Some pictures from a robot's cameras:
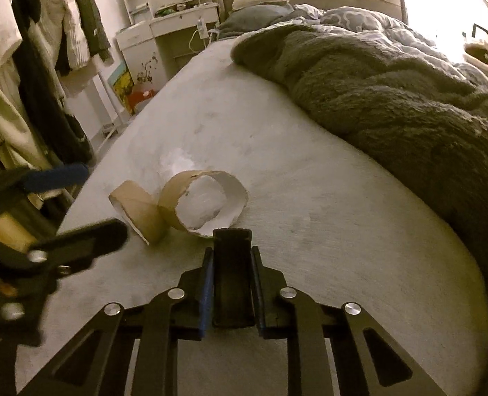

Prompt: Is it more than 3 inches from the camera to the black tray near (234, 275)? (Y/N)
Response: Y

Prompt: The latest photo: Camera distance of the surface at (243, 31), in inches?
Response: 30.8 inches

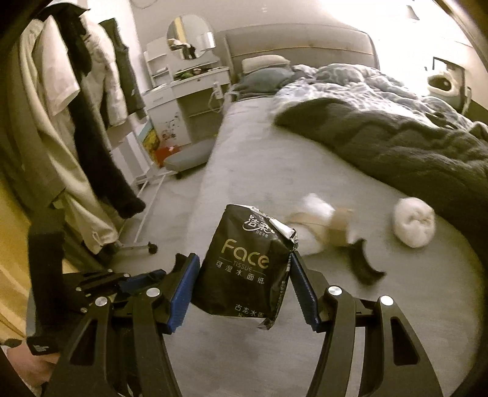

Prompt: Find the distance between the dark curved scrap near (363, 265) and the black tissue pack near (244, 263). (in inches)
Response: 5.6 inches

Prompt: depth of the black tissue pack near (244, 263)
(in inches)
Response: 4.1 inches

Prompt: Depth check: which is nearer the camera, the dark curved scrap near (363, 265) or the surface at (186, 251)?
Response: the dark curved scrap near (363, 265)

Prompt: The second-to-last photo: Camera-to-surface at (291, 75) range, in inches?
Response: 9.5 inches

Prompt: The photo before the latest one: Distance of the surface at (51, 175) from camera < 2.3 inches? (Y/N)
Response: N

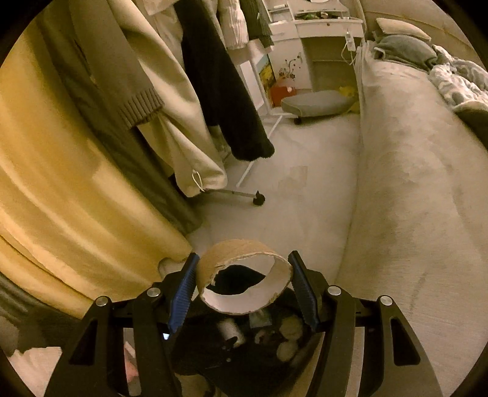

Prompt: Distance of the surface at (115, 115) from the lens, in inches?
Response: 9.0 inches

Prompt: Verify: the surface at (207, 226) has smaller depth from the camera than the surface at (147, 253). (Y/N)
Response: N

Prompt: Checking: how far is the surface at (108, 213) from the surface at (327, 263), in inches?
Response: 26.6 inches

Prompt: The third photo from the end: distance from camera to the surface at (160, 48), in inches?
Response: 47.1 inches

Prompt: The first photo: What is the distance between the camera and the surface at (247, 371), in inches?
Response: 3.3 inches

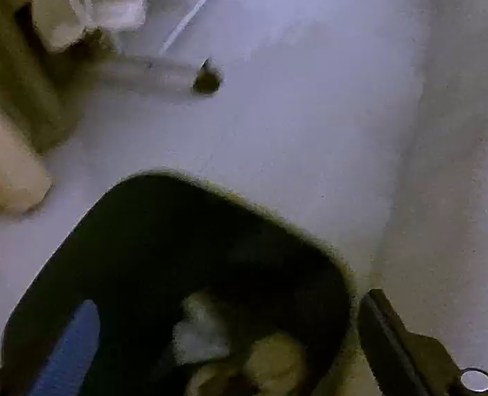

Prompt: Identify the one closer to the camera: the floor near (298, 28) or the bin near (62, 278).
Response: the bin

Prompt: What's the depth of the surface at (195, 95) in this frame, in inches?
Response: 30.2 inches

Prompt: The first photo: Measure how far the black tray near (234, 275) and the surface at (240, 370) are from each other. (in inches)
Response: 2.2 inches

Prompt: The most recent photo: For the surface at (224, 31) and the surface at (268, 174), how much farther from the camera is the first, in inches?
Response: 7.6 inches

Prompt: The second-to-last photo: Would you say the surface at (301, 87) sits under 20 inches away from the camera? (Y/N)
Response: N

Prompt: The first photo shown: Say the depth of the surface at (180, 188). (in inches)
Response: 4.5 inches

